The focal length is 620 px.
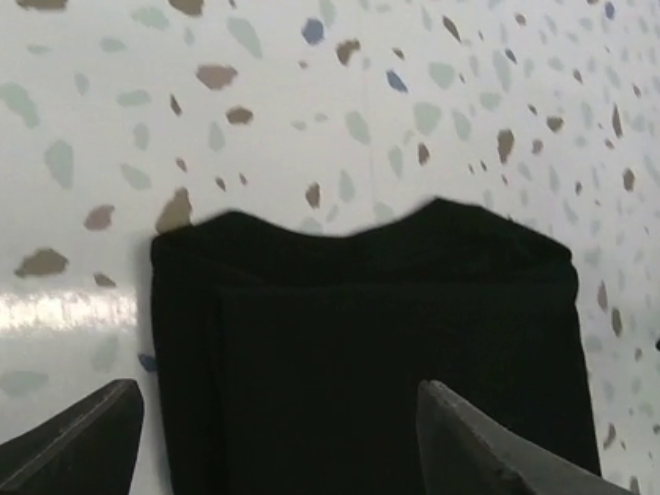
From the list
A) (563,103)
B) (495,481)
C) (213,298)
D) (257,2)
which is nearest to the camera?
(495,481)

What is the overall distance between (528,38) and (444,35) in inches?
3.22

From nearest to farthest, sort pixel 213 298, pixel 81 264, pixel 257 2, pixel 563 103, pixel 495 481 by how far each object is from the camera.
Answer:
pixel 495 481 → pixel 81 264 → pixel 213 298 → pixel 257 2 → pixel 563 103

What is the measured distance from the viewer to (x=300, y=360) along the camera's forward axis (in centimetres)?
28.0

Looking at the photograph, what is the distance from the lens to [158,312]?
0.821ft

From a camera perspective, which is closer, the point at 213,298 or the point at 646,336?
the point at 213,298

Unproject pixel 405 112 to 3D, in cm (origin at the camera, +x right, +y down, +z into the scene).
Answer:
(4.2, -7.5, 35.1)

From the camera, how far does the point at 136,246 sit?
0.825 ft

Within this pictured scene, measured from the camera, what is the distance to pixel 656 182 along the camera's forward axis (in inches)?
19.61

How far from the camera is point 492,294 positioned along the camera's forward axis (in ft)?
1.163

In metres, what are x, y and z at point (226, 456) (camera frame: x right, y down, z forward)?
(-0.044, 0.088, 0.253)

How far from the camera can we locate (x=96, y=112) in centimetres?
25.2

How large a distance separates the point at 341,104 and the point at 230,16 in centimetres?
7.0

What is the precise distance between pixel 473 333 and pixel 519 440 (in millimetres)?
244

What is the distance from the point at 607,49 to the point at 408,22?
0.207m

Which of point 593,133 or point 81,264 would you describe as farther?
point 593,133

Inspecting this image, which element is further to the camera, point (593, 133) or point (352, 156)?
point (593, 133)

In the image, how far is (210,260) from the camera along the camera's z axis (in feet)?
0.870

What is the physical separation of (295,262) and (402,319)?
66 mm

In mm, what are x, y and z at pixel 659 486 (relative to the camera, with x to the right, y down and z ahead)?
(240, 174, 440)

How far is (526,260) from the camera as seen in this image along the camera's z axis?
382 mm

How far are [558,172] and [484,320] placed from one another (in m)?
0.138

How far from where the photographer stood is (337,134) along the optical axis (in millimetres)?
322
